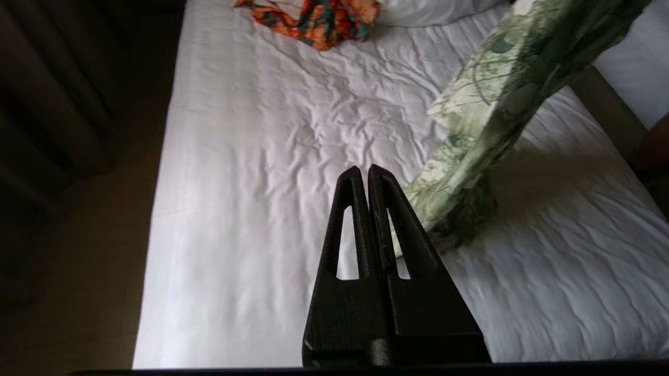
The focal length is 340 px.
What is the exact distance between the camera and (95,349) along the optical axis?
1.052 meters

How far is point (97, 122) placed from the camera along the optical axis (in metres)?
1.394

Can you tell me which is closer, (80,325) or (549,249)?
(549,249)

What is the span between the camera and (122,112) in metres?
1.553

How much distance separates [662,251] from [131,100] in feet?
6.648

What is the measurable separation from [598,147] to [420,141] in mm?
483

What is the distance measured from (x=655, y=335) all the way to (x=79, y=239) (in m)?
1.699

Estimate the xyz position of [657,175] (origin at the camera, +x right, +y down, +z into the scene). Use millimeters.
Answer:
(1230, -66, 1268)

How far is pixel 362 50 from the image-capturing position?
1039 millimetres

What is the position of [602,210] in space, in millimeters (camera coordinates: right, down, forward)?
(623, 42, 774)

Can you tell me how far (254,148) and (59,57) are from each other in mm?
942

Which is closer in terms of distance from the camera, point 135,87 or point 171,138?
point 171,138

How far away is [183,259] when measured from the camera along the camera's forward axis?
0.625m

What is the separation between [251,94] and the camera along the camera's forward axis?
2.909 ft

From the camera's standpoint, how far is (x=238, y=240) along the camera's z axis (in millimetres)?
660

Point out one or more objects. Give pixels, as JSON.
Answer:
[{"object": "shirt", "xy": [497, 104]}]

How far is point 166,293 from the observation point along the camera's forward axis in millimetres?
588

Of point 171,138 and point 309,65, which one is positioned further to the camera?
point 309,65
